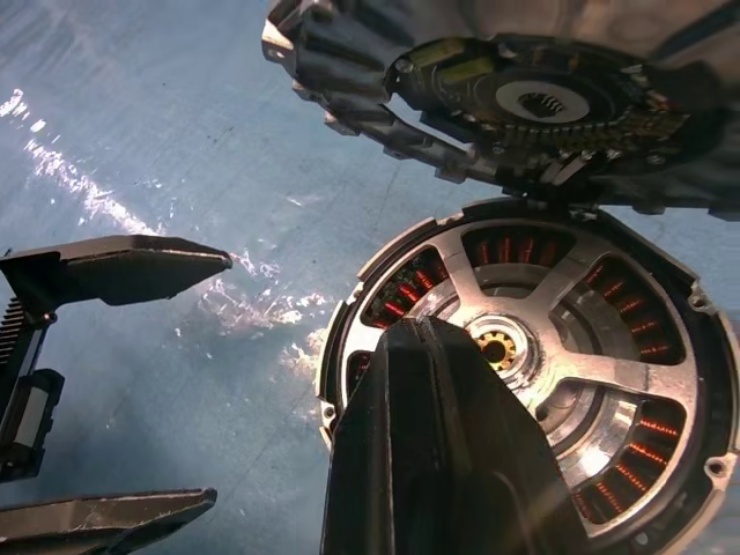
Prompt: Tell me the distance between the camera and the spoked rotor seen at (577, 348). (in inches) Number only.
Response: 4.3

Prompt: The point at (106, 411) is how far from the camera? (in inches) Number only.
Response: 7.8

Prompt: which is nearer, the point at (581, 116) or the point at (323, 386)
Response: point at (581, 116)

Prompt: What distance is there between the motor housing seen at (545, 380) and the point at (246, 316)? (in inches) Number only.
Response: 5.1

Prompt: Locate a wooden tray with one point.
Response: Not in view

